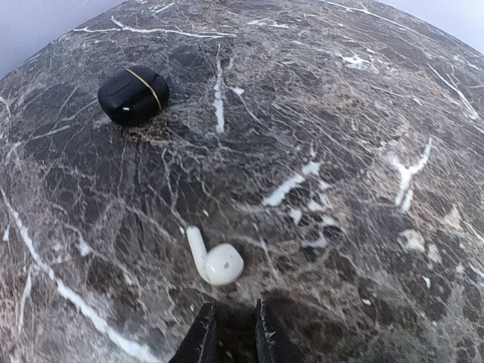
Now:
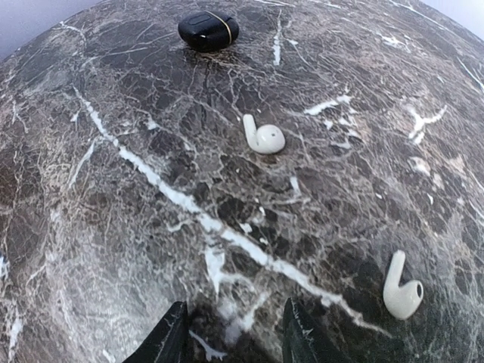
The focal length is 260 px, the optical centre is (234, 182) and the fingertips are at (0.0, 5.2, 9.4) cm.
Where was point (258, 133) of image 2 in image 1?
[207, 263]
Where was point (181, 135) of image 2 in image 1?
[118, 263]
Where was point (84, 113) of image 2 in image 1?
[14, 228]
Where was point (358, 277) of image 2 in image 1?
out of view
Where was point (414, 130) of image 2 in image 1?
[400, 190]
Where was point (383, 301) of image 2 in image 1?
out of view
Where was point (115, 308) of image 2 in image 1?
out of view
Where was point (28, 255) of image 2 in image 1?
out of view
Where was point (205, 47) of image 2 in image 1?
[131, 123]
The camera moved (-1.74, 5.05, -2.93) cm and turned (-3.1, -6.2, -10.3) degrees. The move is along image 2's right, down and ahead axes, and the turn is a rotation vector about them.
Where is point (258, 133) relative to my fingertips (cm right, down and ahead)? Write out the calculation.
Same point in image 1: (207, 263)
Lens distortion: small
With the camera's turn undone = (207, 263) rotated by (3.1, 6.2, 10.3) degrees = (223, 244)
Disparity in y = 244 - 133 = 111 px
Pixels from centre = 244 - 182 = 62 px
Depth = (focal length × move down - pixels from centre × move ahead) / disparity = (260 × 5.05 - 62 × (-2.93)) / 111 = (1313 - (-181.66)) / 111 = 1494.66 / 111 = 13.5 cm
Right of the camera = (x - centre x) × depth / focal length = (258 - 234) × 13.5 / 260 = 1.2 cm
Down from the camera = (y - centre y) × depth / focal length = (133 - 182) × 13.5 / 260 = -2.5 cm
Offset = (right, down, depth) - fingertips = (1.2, -2.5, 13.5) - (0.0, 5.2, 9.4) = (1.2, -7.7, 4.1) cm
Between the fingers? no
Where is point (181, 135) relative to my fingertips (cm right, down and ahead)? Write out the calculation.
Same point in image 1: (118, 263)
Lens distortion: large, but it mostly cancels out here
With the camera's turn undone = (118, 263) rotated by (3.1, 6.2, 10.3) degrees = (141, 227)
Disparity in y = 227 - 135 = 92 px
Pixels from centre = 227 - 182 = 45 px
Depth = (focal length × move down - pixels from centre × move ahead) / disparity = (260 × 5.05 - 45 × (-2.93)) / 92 = (1313 - (-131.85)) / 92 = 1444.85 / 92 = 15.7 cm
Right of the camera = (x - centre x) × depth / focal length = (181 - 234) × 15.7 / 260 = -3.2 cm
Down from the camera = (y - centre y) × depth / focal length = (135 - 182) × 15.7 / 260 = -2.8 cm
Offset = (right, down, depth) - fingertips = (-3.2, -2.8, 15.7) - (0.0, 5.2, 9.4) = (-3.2, -8.0, 6.3) cm
Between the fingers? no
